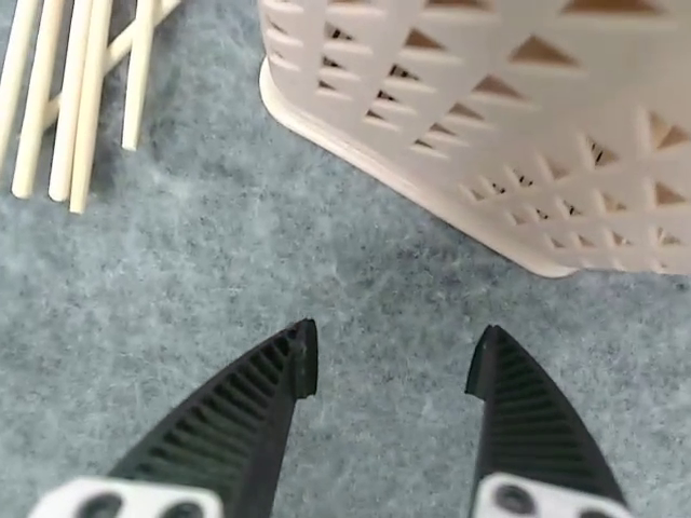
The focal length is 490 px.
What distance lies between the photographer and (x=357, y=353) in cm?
18.2

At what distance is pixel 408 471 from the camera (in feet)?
0.601

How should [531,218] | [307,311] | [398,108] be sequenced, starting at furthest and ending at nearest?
[307,311]
[531,218]
[398,108]

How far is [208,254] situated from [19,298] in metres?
0.065

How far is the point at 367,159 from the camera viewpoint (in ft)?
0.589

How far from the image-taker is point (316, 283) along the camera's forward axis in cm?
18.1

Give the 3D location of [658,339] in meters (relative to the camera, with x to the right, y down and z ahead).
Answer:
(0.123, 0.032, 0.198)

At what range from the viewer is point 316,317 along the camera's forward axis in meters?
0.180

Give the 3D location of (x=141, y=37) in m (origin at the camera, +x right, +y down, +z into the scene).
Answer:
(-0.075, -0.078, 0.172)

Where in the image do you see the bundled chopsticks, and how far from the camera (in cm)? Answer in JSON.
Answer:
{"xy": [65, 97], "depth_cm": 16.8}

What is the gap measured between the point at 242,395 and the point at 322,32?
81 mm

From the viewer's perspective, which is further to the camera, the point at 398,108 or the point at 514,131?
the point at 398,108

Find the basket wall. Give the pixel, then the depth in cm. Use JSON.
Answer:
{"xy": [486, 130], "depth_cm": 11.1}

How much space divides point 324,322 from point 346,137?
0.067 metres

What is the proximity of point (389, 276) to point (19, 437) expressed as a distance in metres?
0.140

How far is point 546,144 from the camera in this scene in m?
0.103

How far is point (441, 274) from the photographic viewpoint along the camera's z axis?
18.7 centimetres

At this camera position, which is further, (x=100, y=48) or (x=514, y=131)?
(x=100, y=48)

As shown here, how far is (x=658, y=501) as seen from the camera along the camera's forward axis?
0.196 m
